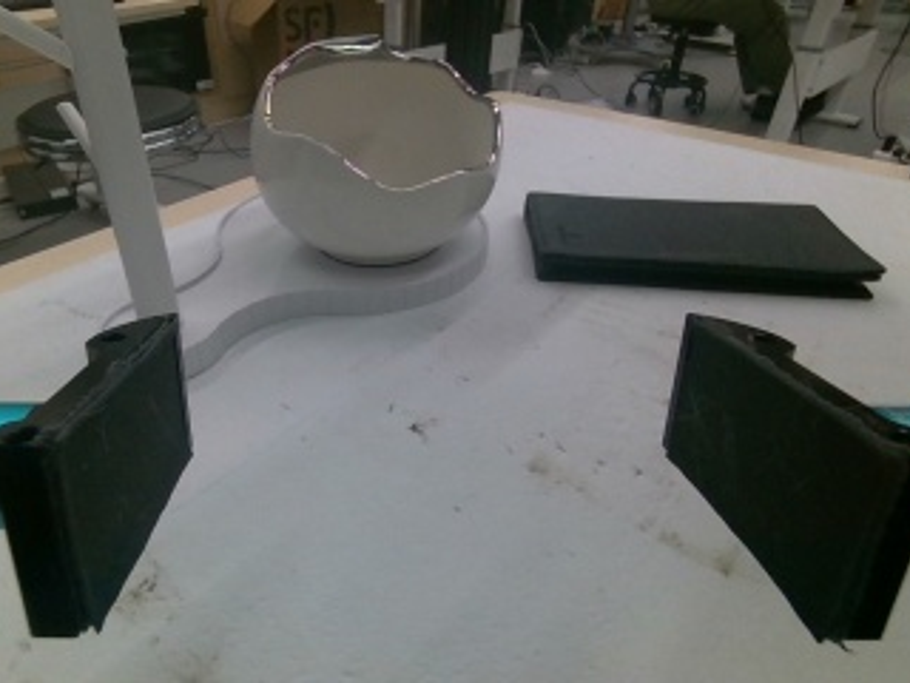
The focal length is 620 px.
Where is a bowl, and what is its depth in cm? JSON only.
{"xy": [376, 157], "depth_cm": 38.6}
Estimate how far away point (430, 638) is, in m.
0.18
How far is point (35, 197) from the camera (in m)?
1.95
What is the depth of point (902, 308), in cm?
33.7
